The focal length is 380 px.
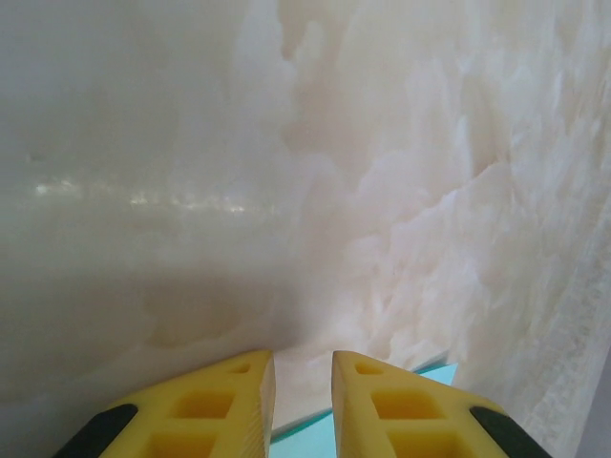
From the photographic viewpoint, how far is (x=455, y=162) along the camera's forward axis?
0.131 m

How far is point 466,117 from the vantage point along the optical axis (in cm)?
12.9

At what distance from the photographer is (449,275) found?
14.7cm

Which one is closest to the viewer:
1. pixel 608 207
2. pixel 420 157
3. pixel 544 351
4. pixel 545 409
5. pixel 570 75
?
pixel 420 157

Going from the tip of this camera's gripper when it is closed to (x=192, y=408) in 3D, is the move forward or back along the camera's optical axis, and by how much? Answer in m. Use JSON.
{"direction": "back", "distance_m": 0.022}

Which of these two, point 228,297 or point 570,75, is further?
point 570,75

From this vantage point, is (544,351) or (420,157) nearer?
(420,157)

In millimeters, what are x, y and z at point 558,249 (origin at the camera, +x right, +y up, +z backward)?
(166, -11, -237)

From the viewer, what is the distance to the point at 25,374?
0.060 metres

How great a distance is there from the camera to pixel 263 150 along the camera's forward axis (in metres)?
0.079

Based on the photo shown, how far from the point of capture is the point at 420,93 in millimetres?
109

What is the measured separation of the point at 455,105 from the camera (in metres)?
0.123

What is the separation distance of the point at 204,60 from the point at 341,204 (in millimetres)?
48

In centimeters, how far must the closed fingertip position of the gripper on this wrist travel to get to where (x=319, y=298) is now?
1.9

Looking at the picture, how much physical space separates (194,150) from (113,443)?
49mm

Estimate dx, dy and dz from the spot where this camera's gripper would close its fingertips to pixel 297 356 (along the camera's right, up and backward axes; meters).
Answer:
(-0.001, 0.001, -0.008)

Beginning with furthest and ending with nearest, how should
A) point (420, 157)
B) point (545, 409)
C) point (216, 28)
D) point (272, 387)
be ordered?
point (545, 409) → point (420, 157) → point (272, 387) → point (216, 28)

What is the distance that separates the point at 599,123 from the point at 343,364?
0.820 ft

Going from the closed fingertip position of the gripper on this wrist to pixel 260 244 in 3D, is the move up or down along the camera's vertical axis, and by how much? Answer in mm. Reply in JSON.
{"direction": "up", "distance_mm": 31}

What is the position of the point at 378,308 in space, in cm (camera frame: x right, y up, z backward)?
(2.5, -2.5, -12.1)

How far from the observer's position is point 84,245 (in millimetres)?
62

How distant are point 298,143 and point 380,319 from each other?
0.067 m

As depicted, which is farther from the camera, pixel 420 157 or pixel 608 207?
pixel 608 207

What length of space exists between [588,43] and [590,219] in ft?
0.457

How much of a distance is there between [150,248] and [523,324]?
0.762 feet

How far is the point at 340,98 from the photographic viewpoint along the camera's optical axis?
0.295 ft

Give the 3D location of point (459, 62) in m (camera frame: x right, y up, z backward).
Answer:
(0.051, 0.054, -0.118)
